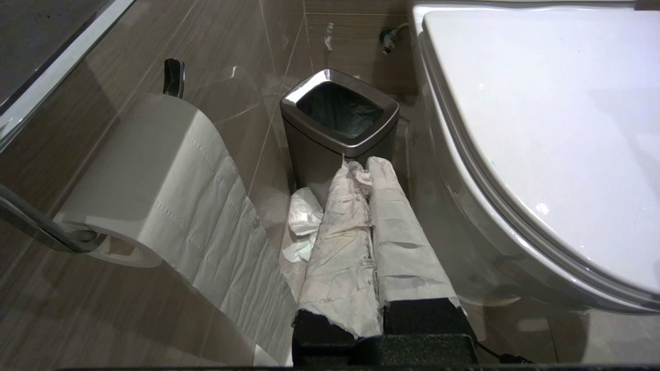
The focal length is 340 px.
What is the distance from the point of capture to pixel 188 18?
36.5 cm

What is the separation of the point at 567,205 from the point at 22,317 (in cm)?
47.9

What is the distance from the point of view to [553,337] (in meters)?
0.725

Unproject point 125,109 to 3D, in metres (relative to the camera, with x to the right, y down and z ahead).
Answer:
(-0.176, -0.070, 0.284)

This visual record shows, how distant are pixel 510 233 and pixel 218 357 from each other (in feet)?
1.475

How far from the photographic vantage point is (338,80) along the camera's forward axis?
75.5cm

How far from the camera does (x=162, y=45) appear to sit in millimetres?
326

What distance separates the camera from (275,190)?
764mm

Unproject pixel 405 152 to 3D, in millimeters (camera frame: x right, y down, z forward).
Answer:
(227, -119, 1035)

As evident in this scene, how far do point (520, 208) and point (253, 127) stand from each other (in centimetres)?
44.6

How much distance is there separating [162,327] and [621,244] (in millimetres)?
483

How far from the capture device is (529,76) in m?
0.478

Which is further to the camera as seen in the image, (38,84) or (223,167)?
(223,167)

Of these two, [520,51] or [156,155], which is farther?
[520,51]

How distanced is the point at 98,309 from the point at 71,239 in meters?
0.132

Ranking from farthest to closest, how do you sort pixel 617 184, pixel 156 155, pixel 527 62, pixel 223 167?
pixel 527 62 > pixel 617 184 > pixel 223 167 > pixel 156 155

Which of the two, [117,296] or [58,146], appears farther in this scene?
[117,296]

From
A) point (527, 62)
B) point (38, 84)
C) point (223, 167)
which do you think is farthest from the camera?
point (527, 62)

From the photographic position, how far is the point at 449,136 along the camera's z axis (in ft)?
1.557

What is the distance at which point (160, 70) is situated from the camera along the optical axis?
32.5 centimetres

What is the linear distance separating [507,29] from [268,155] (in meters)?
0.492

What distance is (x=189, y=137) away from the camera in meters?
0.227

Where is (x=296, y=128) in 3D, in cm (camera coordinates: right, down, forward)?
(-7.3, -13.1, 69.7)
